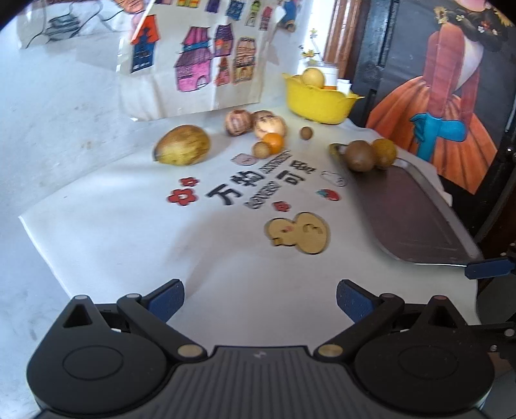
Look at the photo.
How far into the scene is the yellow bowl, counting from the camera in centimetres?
50.4

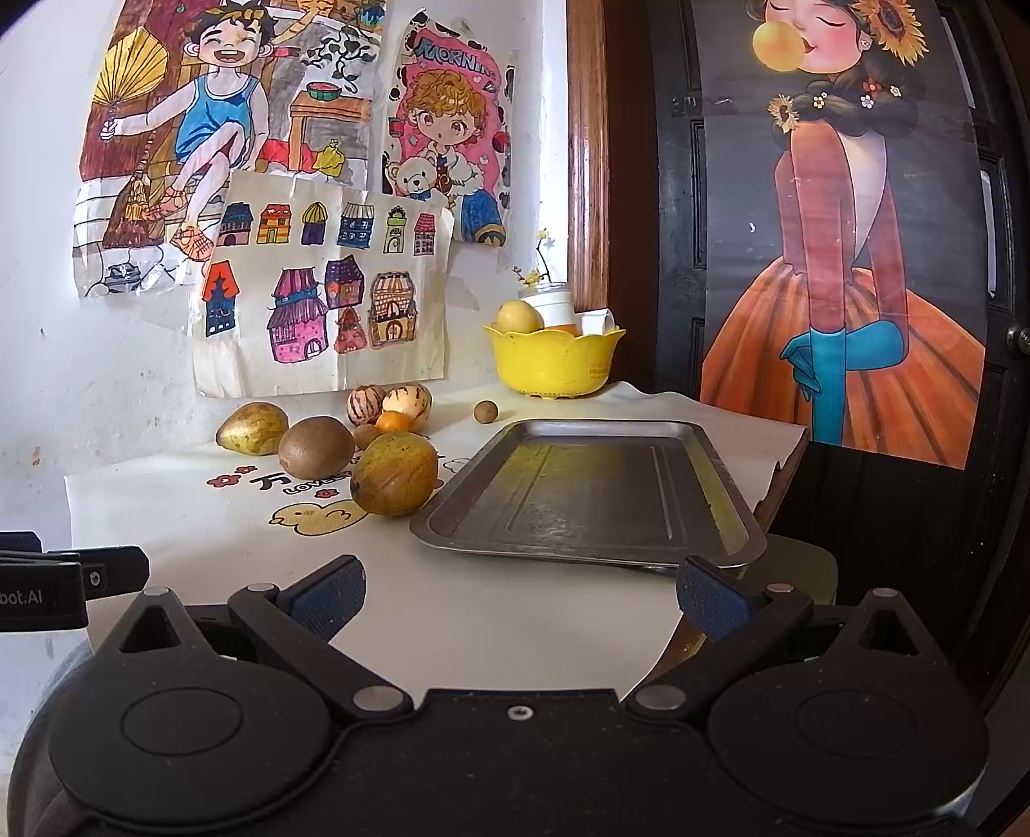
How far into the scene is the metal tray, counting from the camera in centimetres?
36.5

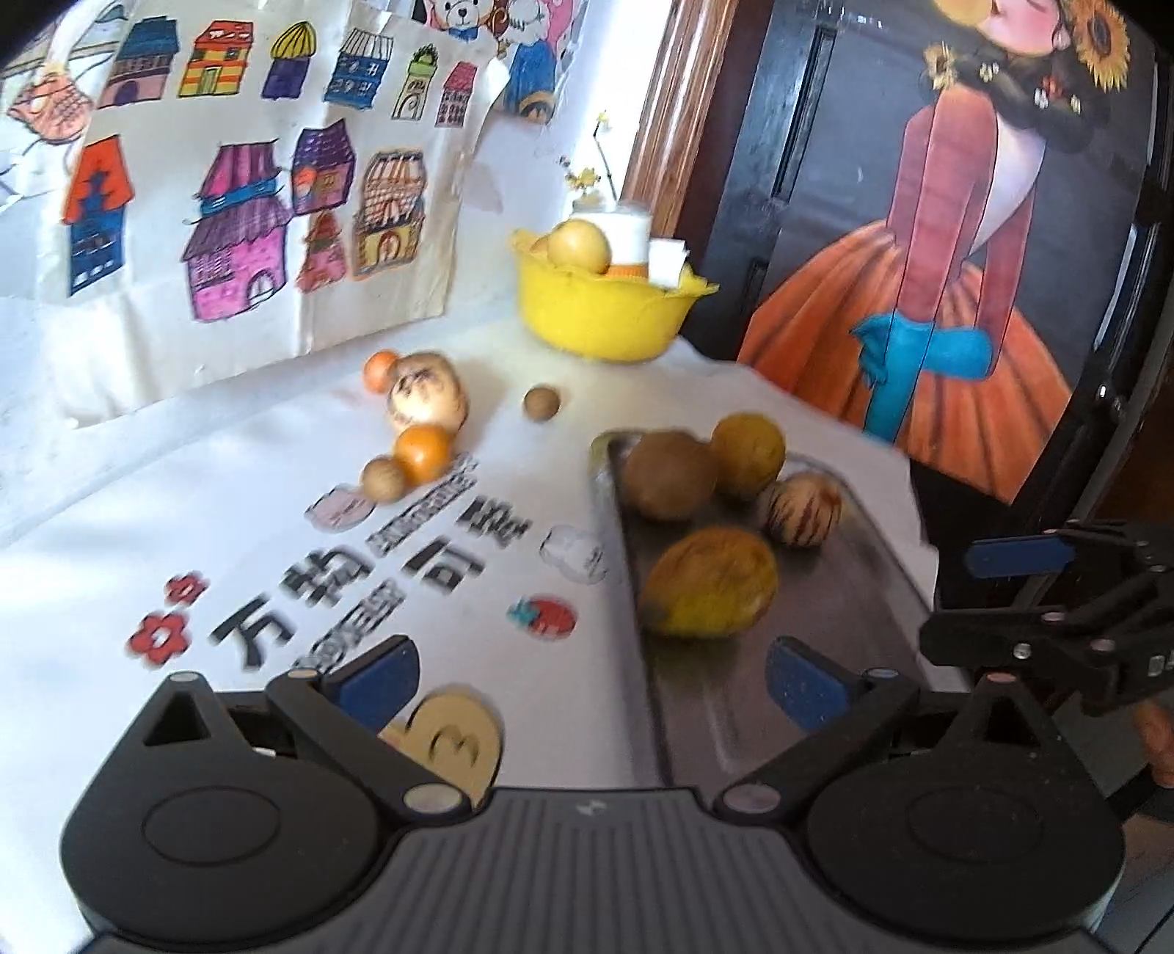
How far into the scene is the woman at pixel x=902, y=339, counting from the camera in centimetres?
73.3

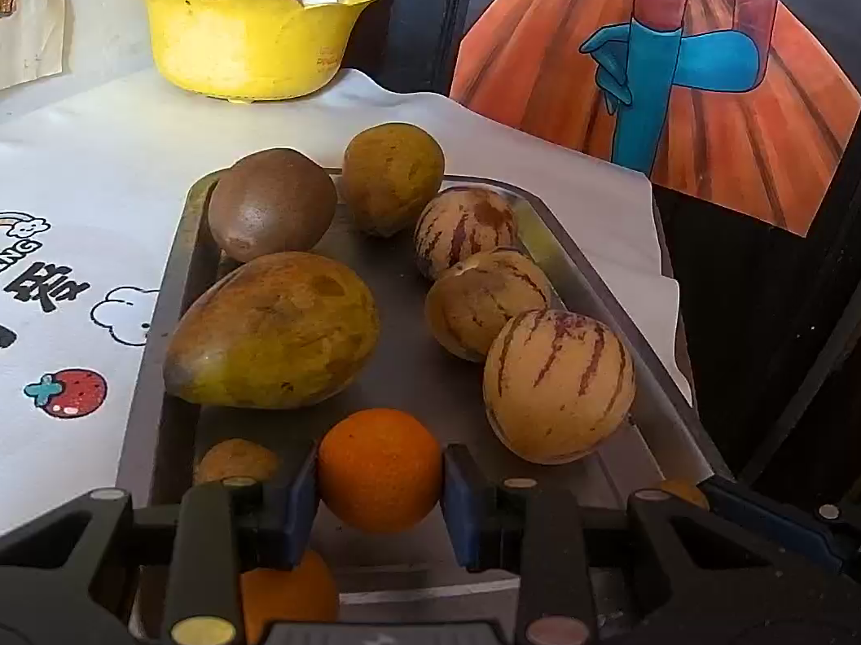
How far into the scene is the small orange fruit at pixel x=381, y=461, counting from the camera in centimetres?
13.4

